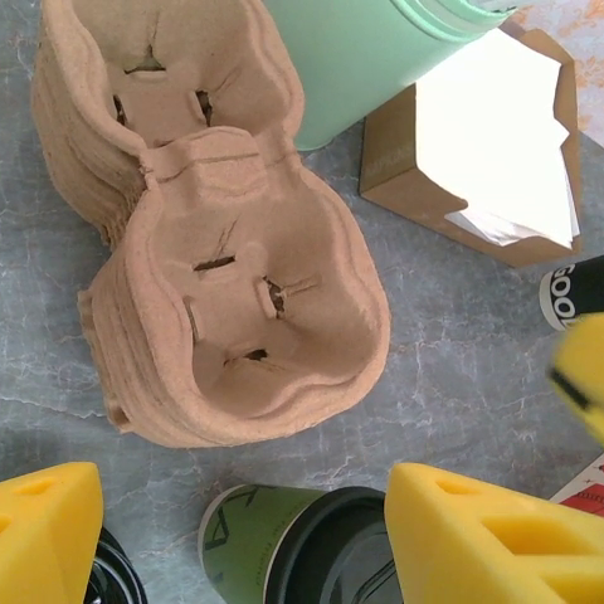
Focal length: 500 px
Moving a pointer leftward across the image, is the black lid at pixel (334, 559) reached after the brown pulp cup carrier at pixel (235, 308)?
No
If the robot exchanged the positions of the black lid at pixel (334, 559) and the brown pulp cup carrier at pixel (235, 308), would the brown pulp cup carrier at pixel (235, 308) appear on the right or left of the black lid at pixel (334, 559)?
Right
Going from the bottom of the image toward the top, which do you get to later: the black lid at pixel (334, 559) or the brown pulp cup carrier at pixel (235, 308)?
The brown pulp cup carrier
